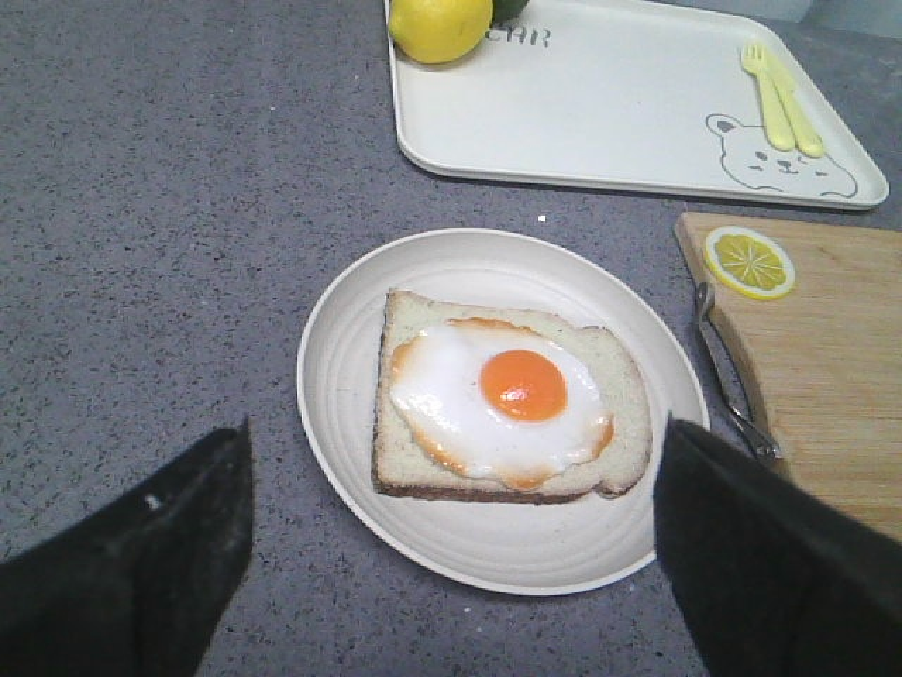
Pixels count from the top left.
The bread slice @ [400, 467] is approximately 5 in in width.
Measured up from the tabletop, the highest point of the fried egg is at 1 in.
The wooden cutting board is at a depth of 15 in.
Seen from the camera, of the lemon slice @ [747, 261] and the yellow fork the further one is the yellow fork.
